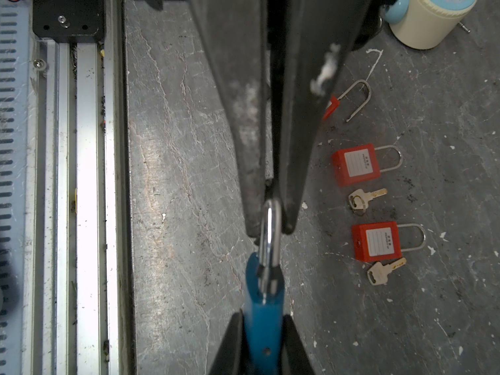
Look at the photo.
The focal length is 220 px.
A guess about which side of the steel shackle at (270, 222) the red padlock at (355, 165) is on turned out incorrect. Which side was guessed, right or left?
(A) right
(B) left
=> B
Suppose the red padlock at (355, 165) was accidentally set down in the steel shackle at (270, 222)'s spot. To return it, should it go left or right in this view?
(A) right
(B) left
=> A
Suppose the steel shackle at (270, 222) and the red padlock at (355, 165) traded spots. Would the steel shackle at (270, 222) then be farther from the camera than the red padlock at (355, 165)?
(A) no
(B) yes
=> B
